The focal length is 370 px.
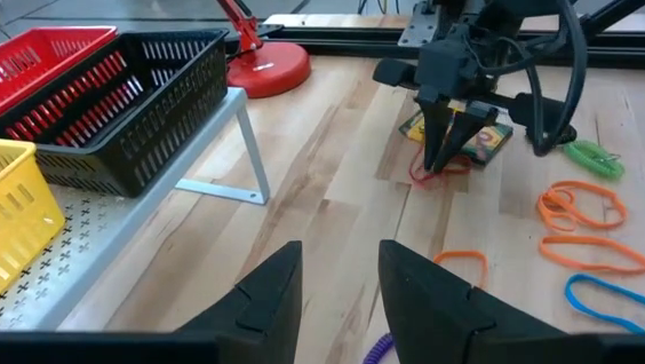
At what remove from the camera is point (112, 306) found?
34.0cm

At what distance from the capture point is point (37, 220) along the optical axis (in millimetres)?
207

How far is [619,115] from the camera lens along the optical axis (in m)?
0.449

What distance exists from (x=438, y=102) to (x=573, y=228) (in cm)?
16.8

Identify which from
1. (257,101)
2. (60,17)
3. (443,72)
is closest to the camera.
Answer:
(443,72)

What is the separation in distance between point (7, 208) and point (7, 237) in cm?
1.6

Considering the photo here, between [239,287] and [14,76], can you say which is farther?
[14,76]

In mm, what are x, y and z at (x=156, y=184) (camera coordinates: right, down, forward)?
(-113, 2, 247)

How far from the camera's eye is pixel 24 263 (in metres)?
0.203

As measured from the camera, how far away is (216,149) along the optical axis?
19.83 inches

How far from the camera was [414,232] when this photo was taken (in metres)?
0.362

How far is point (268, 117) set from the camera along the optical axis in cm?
54.5

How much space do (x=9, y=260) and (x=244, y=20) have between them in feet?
1.591

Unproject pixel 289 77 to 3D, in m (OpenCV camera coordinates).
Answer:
(-0.052, -0.165, 0.587)

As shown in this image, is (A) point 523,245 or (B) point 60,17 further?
(B) point 60,17

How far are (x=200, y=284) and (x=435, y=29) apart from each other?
54.1 centimetres

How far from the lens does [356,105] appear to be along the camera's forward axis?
0.537 m

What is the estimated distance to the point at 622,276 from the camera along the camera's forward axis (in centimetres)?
30.4

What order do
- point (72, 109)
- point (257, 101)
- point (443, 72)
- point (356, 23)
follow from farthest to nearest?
point (356, 23) → point (257, 101) → point (443, 72) → point (72, 109)

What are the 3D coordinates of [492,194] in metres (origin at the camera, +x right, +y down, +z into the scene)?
(0.174, 0.012, 0.385)

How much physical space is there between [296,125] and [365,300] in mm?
282

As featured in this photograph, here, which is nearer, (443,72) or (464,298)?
(464,298)

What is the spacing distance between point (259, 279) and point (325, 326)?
0.248 metres
